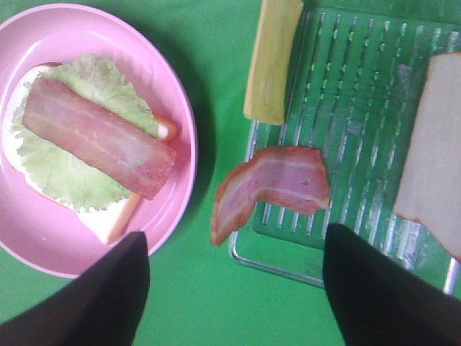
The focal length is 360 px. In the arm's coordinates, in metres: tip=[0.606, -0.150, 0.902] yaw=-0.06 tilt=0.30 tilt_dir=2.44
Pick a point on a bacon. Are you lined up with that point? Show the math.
Bacon: at (82, 127)
Where the gripper would land: (275, 166)
Gap right in the image ≈ -0.146 m
Gap up in the image ≈ 0.025 m
Image right, in the arm's axes = (cos(yaw), sin(yaw)) = (cos(-0.06), sin(-0.06)) = (0.998, -0.060)
Image up, in the arm's axes = (-sin(yaw), cos(yaw)) = (0.060, 0.998)
Move = gap right × image right + gap up × image up = -0.146 × (0.998, -0.060) + 0.025 × (0.060, 0.998) = (-0.144, 0.034) m
New position = tip + move = (0.606, -0.150) + (-0.144, 0.034) = (0.462, -0.116) m
Length of the move = √((-0.144)² + 0.034²) = 0.148 m
Lined up (within 0.02 m)? 0.148 ≥ 0.02, so no
